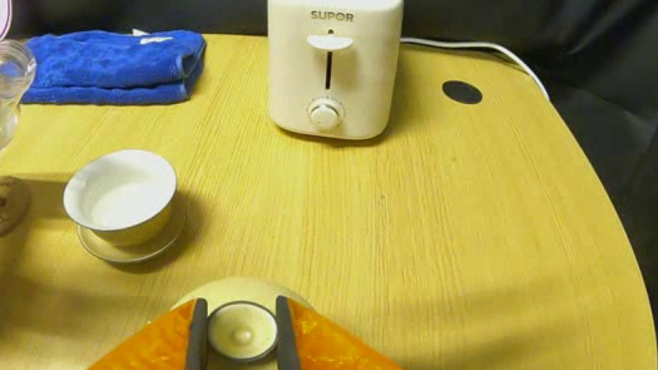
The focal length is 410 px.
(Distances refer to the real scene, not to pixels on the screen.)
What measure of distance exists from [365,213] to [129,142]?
0.264 meters

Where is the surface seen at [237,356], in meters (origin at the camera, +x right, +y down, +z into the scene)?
(-0.028, 0.068, 0.125)

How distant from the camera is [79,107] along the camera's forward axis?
17.20 inches

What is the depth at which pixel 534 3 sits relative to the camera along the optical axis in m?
0.475

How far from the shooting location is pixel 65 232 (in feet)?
0.983

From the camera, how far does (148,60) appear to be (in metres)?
0.444

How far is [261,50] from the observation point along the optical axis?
572mm

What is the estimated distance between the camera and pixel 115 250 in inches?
10.85

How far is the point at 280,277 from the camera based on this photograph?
0.966 feet

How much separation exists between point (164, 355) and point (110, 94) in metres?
0.443

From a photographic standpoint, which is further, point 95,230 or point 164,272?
point 164,272

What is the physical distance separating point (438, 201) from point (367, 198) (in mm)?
66

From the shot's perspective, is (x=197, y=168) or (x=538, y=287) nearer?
(x=538, y=287)

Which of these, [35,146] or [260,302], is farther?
[35,146]

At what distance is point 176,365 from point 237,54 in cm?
54.6

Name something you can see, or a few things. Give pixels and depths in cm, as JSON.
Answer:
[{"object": "folded blue towel", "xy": [117, 63], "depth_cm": 45.6}, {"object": "white teacup lid", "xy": [242, 326], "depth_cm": 13.3}, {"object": "white toaster", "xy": [332, 50], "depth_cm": 33.3}, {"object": "round wooden table", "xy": [417, 238], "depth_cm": 32.9}]

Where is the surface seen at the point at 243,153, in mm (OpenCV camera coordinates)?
(-85, -35, 396)

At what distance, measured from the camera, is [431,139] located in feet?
1.398
